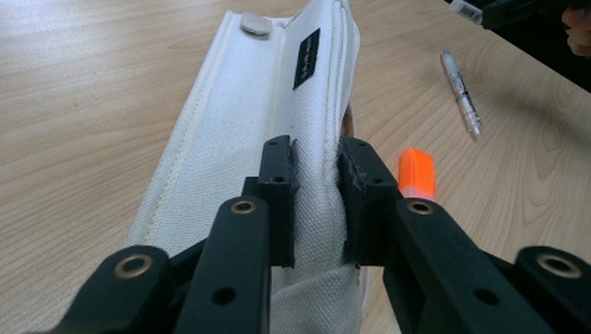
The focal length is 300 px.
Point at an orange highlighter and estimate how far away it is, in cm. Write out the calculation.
Position in the image: (417, 164)
Endpoints: (399, 174), (434, 174)
Apparent size = 434 - 399 = 35 px
Physical size ≈ 2.4 cm
Distance = focal length * physical size / apparent size = 300 * 2.4 / 35 = 20.6 cm
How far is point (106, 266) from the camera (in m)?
0.058
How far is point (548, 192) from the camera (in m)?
0.267
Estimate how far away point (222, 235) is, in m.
0.066
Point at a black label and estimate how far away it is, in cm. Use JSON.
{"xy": [308, 45], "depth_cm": 17.1}
